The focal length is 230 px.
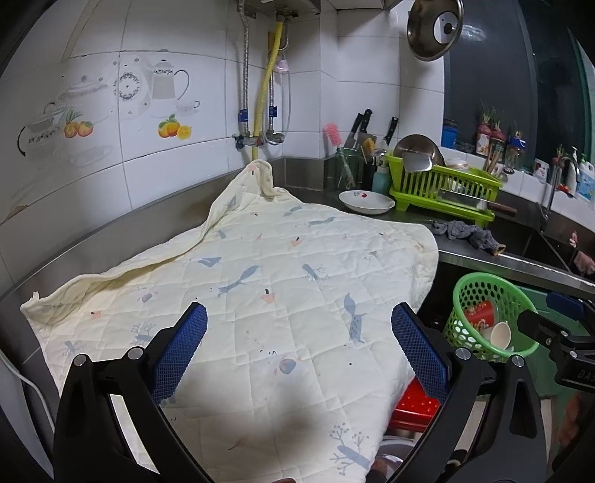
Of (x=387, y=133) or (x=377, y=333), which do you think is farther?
(x=387, y=133)

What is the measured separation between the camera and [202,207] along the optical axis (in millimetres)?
566

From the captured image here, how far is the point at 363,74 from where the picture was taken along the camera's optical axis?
0.791 meters

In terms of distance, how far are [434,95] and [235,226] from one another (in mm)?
943

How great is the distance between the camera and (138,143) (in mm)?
364

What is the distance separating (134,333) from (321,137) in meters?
0.849

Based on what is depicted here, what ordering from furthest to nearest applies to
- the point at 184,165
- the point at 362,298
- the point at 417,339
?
the point at 184,165
the point at 362,298
the point at 417,339

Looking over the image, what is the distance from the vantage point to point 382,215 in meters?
0.675

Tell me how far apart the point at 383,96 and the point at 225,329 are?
3.347ft

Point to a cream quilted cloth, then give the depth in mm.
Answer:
[279, 260], 446 mm

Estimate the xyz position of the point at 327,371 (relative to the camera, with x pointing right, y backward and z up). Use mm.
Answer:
(34, -240, -156)

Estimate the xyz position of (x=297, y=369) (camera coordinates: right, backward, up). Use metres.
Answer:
(-0.002, -0.242, -0.154)

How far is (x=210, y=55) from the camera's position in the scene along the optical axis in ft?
1.412

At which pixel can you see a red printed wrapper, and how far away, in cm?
[480, 314], 40.5 cm

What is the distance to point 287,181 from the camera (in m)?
0.923

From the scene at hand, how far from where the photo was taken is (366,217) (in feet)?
2.067

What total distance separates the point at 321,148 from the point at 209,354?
80.8 cm

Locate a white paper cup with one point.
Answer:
(500,334)

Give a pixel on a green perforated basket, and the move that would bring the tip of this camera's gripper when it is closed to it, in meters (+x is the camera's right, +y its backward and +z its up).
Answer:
(461, 320), offset (0.307, -0.205, -0.116)

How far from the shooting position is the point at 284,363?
0.250 meters

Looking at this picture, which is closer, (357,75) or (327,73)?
(327,73)
